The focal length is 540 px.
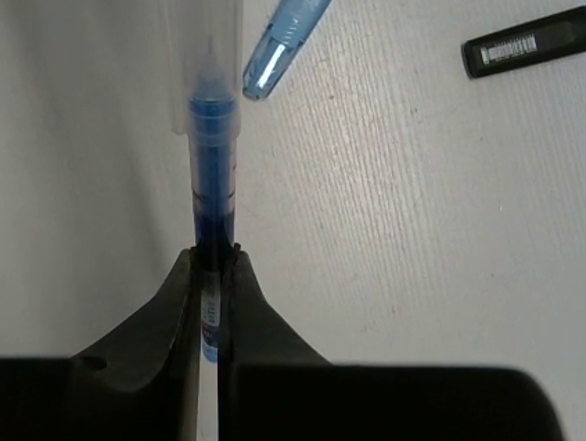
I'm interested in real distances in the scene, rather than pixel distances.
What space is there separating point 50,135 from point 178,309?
281 millimetres

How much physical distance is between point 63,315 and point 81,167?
9.8 centimetres

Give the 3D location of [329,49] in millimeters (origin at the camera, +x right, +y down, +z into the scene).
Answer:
(22, -108, 344)

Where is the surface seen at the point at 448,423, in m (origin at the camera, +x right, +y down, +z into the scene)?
(0.009, 0.012, 0.034)

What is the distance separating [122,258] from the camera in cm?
34.6

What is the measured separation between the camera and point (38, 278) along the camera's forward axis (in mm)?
342

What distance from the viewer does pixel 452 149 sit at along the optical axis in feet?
1.167

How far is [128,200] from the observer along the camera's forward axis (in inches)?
13.49

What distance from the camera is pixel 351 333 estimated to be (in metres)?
0.362

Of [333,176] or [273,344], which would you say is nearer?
[273,344]

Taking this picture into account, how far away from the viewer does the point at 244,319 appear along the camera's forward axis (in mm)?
95

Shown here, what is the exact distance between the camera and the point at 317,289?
1.173 ft

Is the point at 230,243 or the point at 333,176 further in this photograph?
the point at 333,176

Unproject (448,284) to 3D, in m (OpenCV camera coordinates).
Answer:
(0.100, 0.042, 0.364)

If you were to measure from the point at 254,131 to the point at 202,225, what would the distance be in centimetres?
22.6

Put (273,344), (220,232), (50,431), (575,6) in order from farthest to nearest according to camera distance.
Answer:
(575,6), (220,232), (273,344), (50,431)

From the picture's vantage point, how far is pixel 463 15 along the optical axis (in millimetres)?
348

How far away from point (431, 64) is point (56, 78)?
0.787 ft

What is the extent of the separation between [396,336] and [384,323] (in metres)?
0.012

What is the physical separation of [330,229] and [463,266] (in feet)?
0.294

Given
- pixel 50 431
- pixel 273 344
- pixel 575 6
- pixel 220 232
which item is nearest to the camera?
pixel 50 431

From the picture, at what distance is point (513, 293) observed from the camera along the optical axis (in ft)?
1.205
